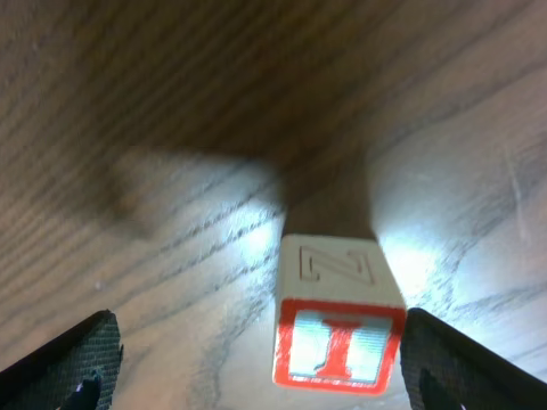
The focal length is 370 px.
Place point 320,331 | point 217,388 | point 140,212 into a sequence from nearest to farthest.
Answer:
point 320,331 → point 140,212 → point 217,388

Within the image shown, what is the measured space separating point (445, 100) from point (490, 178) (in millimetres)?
26

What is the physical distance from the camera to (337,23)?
9.0 cm

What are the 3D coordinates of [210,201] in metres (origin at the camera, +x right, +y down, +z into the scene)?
(-0.019, -0.001, 0.111)

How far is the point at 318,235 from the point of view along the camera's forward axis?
0.372ft

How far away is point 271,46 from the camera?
9.3 centimetres

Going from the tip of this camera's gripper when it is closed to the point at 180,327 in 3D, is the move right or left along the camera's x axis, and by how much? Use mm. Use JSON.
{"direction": "left", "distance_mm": 28}

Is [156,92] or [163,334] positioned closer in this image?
[156,92]

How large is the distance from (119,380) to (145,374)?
0.042 feet

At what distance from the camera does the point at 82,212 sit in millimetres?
115

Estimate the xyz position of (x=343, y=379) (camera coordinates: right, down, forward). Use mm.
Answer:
(17, 44, 93)

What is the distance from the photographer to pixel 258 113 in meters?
0.10

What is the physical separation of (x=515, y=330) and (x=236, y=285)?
9.3cm

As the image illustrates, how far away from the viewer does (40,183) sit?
111mm

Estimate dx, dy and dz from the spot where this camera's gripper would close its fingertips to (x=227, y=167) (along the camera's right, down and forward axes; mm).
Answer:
(-8, -45, 12)

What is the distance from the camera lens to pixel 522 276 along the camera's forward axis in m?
0.12

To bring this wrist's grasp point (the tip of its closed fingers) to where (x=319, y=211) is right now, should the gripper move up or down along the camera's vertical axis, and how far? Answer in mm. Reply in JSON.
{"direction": "up", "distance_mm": 33}

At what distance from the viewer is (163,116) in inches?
3.99

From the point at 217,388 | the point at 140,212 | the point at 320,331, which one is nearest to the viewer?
the point at 320,331

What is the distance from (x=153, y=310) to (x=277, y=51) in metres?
0.10

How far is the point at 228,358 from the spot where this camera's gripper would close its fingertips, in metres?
0.05

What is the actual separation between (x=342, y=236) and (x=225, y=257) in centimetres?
3.8

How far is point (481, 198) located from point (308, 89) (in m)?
0.06

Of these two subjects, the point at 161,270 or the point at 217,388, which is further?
the point at 217,388

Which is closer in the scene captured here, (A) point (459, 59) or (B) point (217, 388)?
(A) point (459, 59)

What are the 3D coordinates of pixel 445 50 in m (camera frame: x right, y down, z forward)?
(0.042, -0.038, 0.092)

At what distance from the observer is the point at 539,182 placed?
10.4cm
